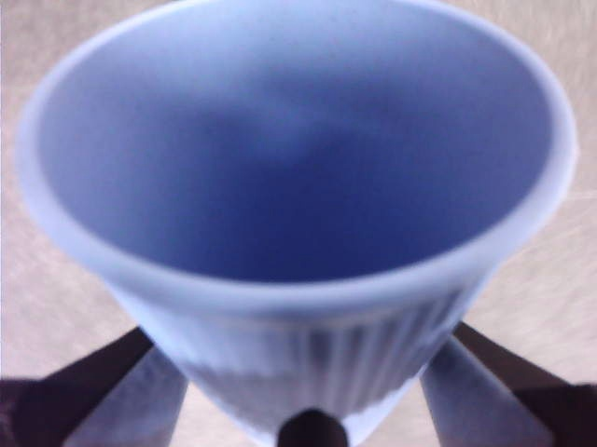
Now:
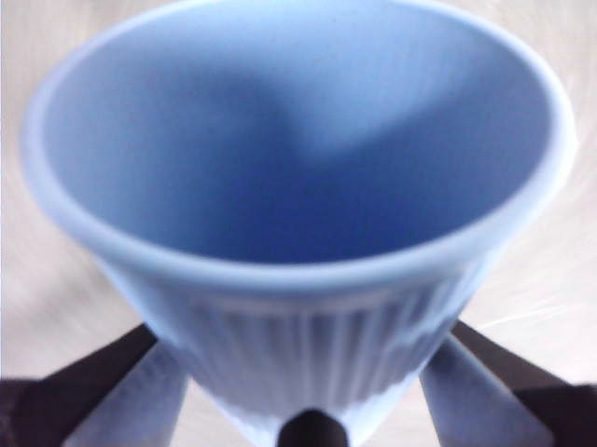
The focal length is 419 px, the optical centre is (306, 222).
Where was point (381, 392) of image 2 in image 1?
moved
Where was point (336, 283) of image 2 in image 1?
moved
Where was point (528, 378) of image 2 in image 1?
on the gripper
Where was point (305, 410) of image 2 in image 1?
moved
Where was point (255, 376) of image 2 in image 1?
moved
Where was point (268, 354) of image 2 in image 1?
moved
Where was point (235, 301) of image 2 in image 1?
moved
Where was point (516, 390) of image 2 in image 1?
on the gripper
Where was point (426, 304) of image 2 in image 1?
on the gripper
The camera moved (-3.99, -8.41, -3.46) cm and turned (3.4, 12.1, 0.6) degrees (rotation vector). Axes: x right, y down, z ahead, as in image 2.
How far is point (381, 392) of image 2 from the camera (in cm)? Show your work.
Same point in image 1: it moved, so can't triangulate
Depth by eye ≈ 8.1 cm
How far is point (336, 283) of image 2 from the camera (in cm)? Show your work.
Same point in image 1: it moved, so can't triangulate
Depth by eye ≈ 4.9 cm
